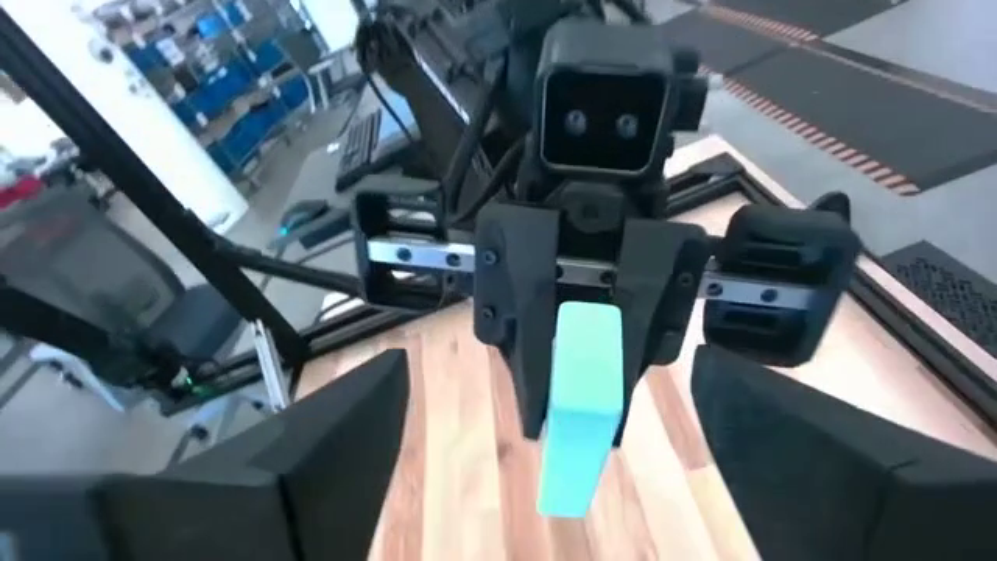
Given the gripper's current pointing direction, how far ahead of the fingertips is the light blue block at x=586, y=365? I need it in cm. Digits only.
1.3

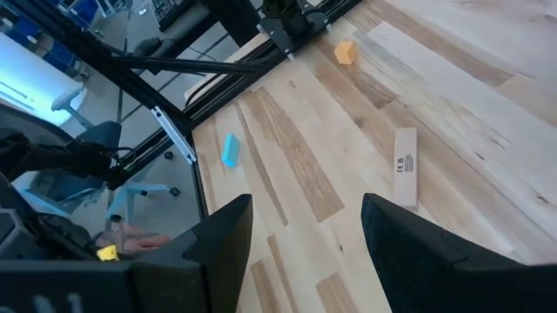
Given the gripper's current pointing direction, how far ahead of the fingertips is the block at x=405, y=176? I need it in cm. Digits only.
25.2

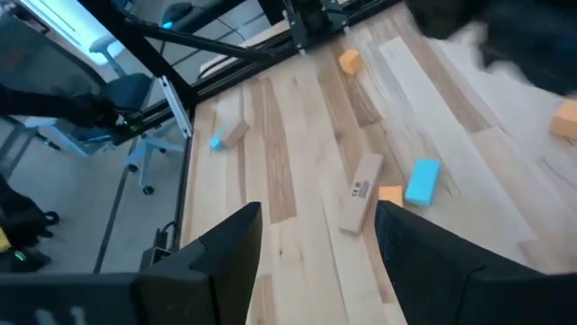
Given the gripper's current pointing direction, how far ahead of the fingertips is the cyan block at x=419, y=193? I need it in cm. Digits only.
23.7

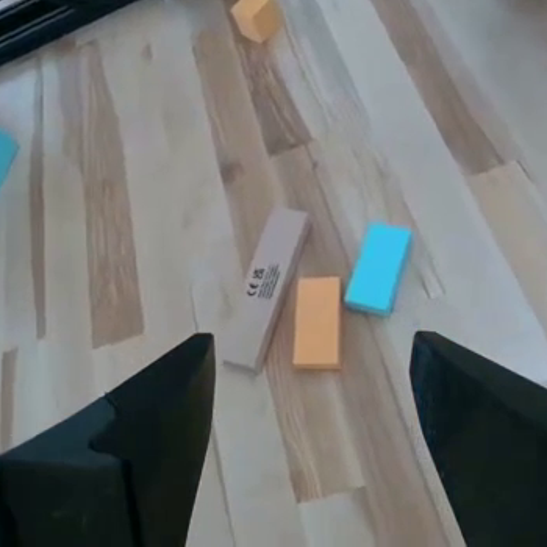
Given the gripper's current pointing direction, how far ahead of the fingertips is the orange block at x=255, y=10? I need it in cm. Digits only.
42.8

